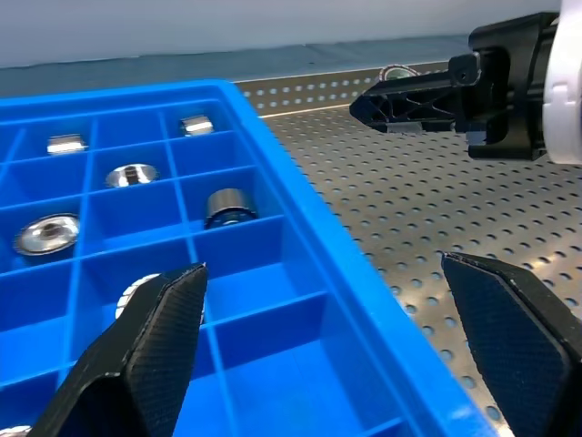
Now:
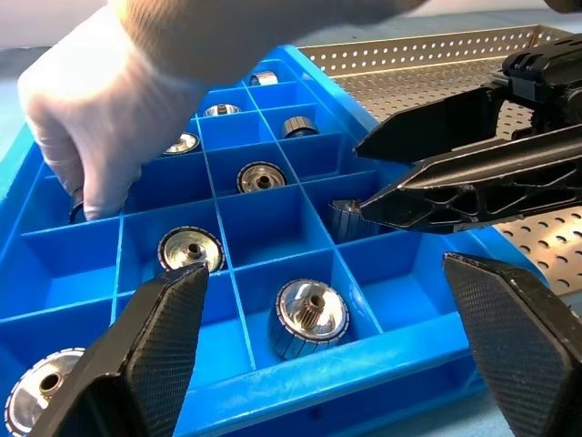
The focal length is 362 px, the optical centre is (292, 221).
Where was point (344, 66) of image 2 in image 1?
[298, 100]
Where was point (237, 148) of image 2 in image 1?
[134, 249]
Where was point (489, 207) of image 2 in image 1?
moved
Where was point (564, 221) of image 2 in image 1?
hidden
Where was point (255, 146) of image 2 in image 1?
[161, 244]
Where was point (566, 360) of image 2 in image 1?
on the gripper
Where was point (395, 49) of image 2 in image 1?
[356, 81]
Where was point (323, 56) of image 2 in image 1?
[273, 91]
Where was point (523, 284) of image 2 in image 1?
on the gripper
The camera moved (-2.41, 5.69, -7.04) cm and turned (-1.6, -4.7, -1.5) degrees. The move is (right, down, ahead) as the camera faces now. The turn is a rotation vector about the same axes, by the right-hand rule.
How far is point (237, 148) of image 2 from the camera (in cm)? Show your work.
In image 1: (134, 249)
Lens distortion: small
With the camera's turn undone = (134, 249) rotated by (1.6, 4.7, 1.5) degrees = (168, 235)
Disparity in y = 235 − 148 = 87 px
Pixels from centre = 235 − 221 = 14 px
Depth = (focal length × move down − pixels from centre × move ahead) ÷ disparity = (362 × 5.69 − 14 × (-7.04)) ÷ 87 = (2059.78 − (-98.56)) ÷ 87 = 2158.34 ÷ 87 = 24.8 cm
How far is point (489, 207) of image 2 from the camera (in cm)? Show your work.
In image 1: it moved, so can't triangulate
Depth by eye ≈ 11.2 cm
